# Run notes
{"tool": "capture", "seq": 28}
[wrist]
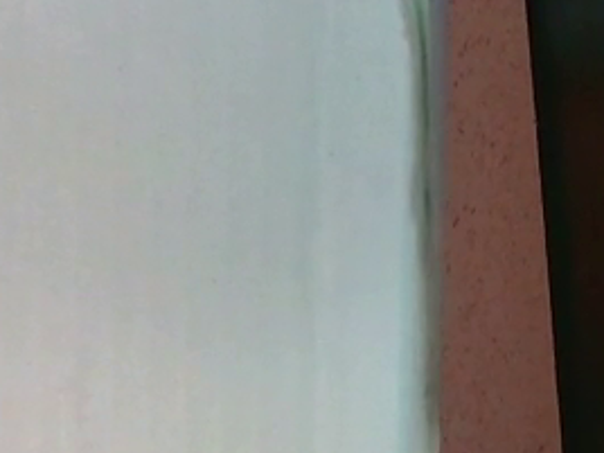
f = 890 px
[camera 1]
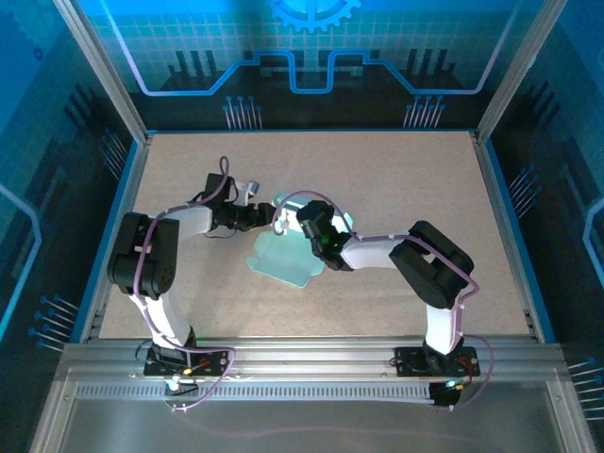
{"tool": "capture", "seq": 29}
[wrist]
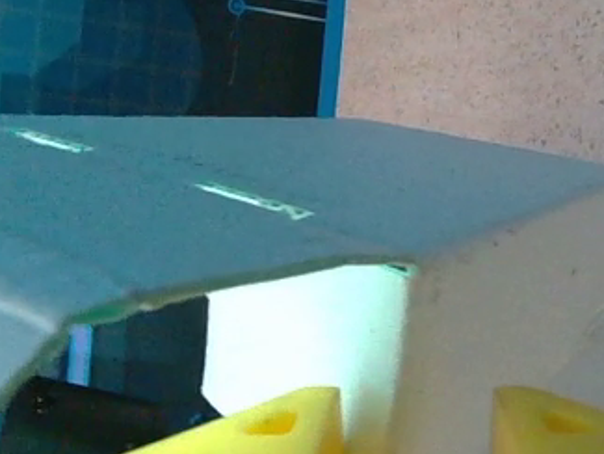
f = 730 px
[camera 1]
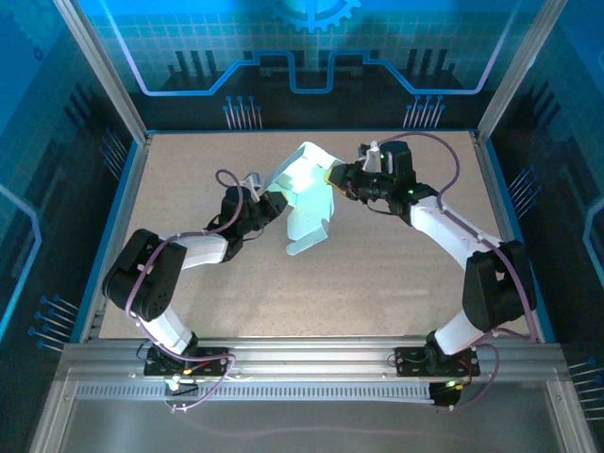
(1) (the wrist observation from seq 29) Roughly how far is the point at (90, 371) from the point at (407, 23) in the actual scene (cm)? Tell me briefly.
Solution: Roughly 45.0 centimeters.
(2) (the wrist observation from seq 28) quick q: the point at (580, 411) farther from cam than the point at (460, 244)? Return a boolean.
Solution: true
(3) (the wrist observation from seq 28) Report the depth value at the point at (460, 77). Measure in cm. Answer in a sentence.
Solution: Its depth is about 35.1 centimeters.
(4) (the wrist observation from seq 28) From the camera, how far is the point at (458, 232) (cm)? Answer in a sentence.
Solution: I'd say 34.6 centimeters.
